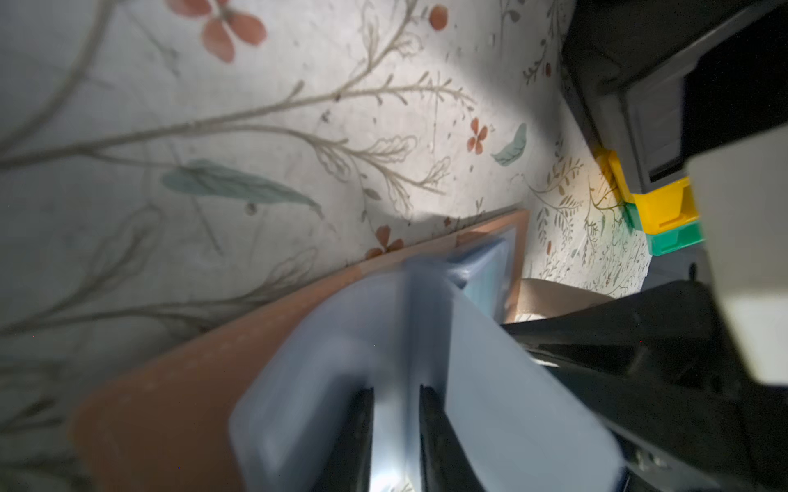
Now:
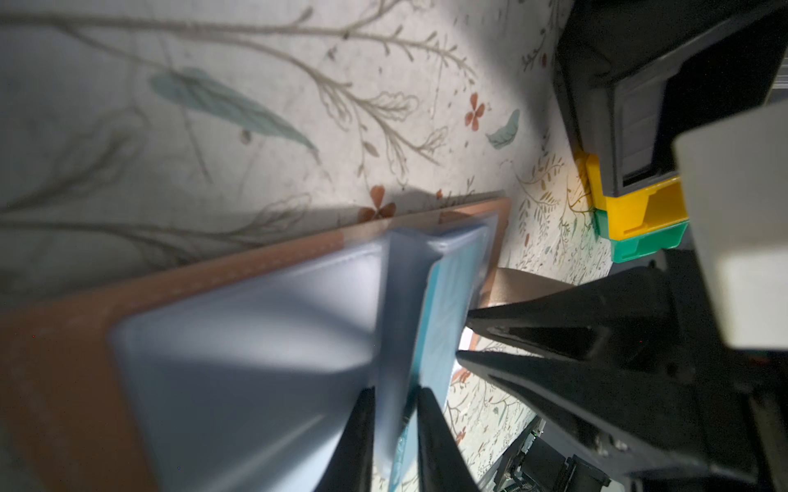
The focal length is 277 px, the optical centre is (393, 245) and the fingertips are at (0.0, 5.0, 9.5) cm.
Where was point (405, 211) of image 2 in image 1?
[413, 243]
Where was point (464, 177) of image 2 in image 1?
[473, 200]
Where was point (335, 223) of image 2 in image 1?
[342, 268]
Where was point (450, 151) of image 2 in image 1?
[454, 178]
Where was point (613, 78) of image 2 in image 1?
[624, 82]
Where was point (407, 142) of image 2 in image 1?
[408, 180]
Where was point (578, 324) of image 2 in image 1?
[613, 343]
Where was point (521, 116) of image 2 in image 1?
[528, 129]
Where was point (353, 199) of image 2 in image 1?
[359, 243]
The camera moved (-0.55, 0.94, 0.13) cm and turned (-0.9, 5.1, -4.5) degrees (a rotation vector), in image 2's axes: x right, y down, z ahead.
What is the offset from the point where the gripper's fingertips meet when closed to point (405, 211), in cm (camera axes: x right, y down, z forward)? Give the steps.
In image 1: (413, 243)
Lens distortion: small
Without the rotation = (413, 243) rotated by (0.9, -5.1, 4.5) degrees = (389, 239)
Parallax in y = 239 - 211 = 28 px
Pixels from centre = 239 - 245 = -6 px
Depth = (focal length * move down - pixels from centre * move ahead) / parallax = (277 * 0.94 - (-6) * 0.13) / 28 = (260.38 - (-0.78)) / 28 = 261.16 / 28 = 9.3 cm
Right of the camera = (x - centre x) * depth / focal length = (405 - 393) * 9.3 / 277 = 0.4 cm
Down from the camera = (y - centre y) * depth / focal length = (211 - 245) * 9.3 / 277 = -1.1 cm
From the fingertips = (right, down, depth) - fingertips = (0.4, -1.1, 9.3) - (0.0, 5.0, 9.5) = (0.4, -6.1, -0.2) cm
Between the fingers? no
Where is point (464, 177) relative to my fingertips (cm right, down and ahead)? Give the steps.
In image 1: (473, 200)
Lens distortion: small
Without the rotation = (473, 200) rotated by (0.9, -5.1, 4.5) degrees = (450, 202)
Parallax in y = 202 - 177 = 25 px
Pixels from centre = 202 - 245 = -43 px
Depth = (focal length * move down - pixels from centre * move ahead) / parallax = (277 * 0.94 - (-43) * 0.13) / 25 = (260.38 - (-5.59)) / 25 = 265.97 / 25 = 10.6 cm
Right of the camera = (x - centre x) * depth / focal length = (464 - 393) * 10.6 / 277 = 2.7 cm
Down from the camera = (y - centre y) * depth / focal length = (177 - 245) * 10.6 / 277 = -2.6 cm
From the fingertips = (right, down, depth) - fingertips = (2.7, -2.6, 10.6) - (0.0, 5.0, 9.5) = (2.7, -7.6, 1.1) cm
Between the fingers? no
